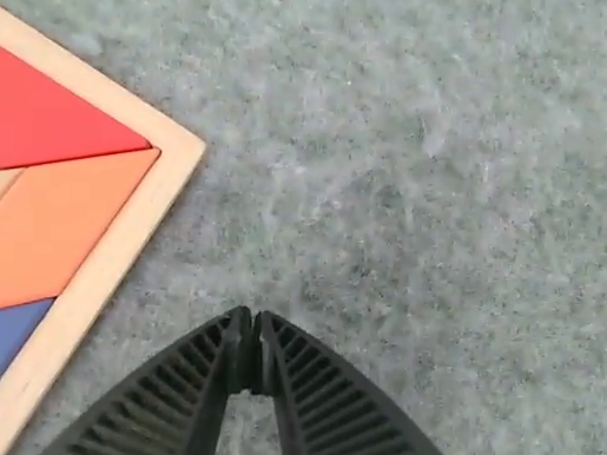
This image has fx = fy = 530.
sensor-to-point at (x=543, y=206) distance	20.1 cm
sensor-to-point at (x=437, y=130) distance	19.2 cm
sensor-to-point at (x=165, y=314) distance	14.7 cm
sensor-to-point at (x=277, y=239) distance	16.3 cm
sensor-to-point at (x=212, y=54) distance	17.1 cm
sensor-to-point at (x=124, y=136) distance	14.7 cm
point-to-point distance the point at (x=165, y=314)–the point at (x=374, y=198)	7.7 cm
